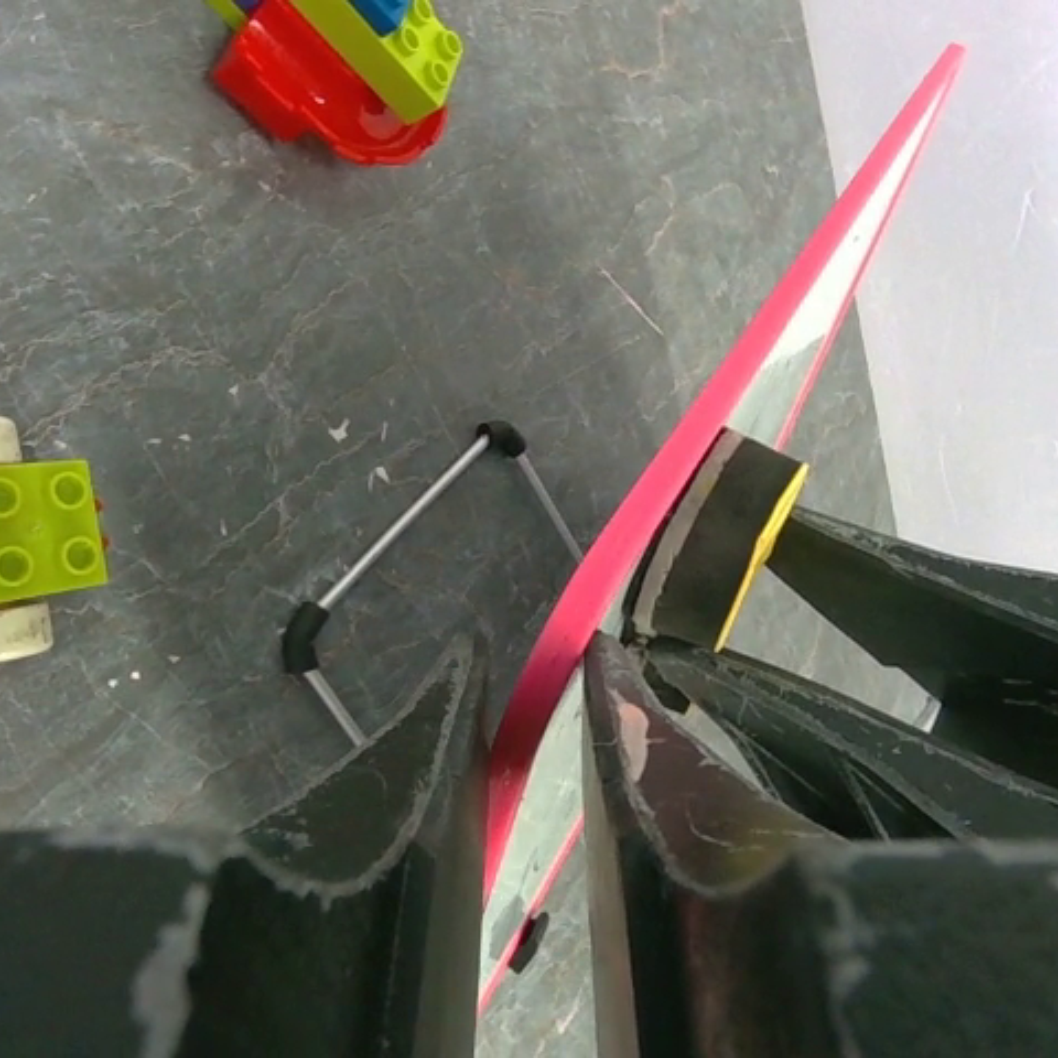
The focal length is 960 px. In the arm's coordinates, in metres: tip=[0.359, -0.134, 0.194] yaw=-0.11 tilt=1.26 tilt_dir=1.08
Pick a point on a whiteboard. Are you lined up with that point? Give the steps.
Whiteboard: at (750, 382)
Where the gripper would land if it went straight down: (39, 688)
Gap right in the image: about 0.041 m
Gap up in the image: about 0.051 m
Image right, in the arm's axes = (cos(yaw), sin(yaw)) = (cos(-0.11), sin(-0.11)) = (0.994, -0.110)
Image up, in the arm's axes = (-sin(yaw), cos(yaw)) = (0.110, 0.994)
Move = gap right * image right + gap up * image up = 0.041 * (0.994, -0.110) + 0.051 * (0.110, 0.994) = (0.046, 0.046) m
Goal = tip + move = (0.359, -0.134) + (0.046, 0.046) = (0.405, -0.088) m
Distance to move = sqrt(0.046^2 + 0.046^2) = 0.065 m
Lined up (within 0.02 m)? 0.065 >= 0.02, so no
